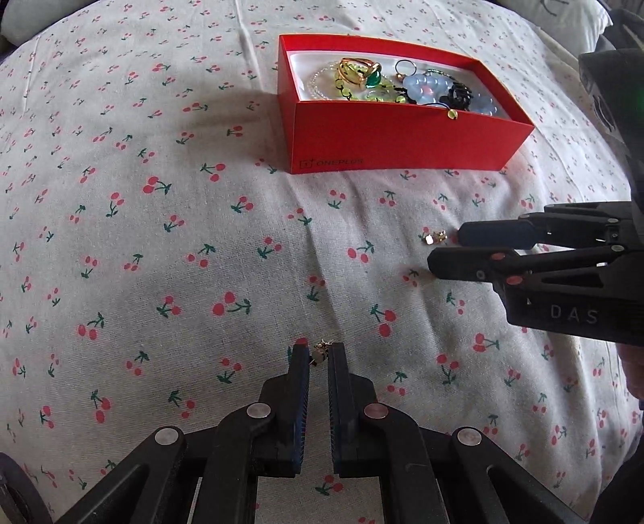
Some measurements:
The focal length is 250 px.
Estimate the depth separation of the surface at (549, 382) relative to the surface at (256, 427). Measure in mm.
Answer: 69
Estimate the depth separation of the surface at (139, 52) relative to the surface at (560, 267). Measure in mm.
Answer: 109
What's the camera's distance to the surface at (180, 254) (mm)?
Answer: 144
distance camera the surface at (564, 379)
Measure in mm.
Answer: 139
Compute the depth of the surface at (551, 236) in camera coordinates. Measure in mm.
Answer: 139
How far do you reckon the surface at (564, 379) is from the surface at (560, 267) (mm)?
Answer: 103
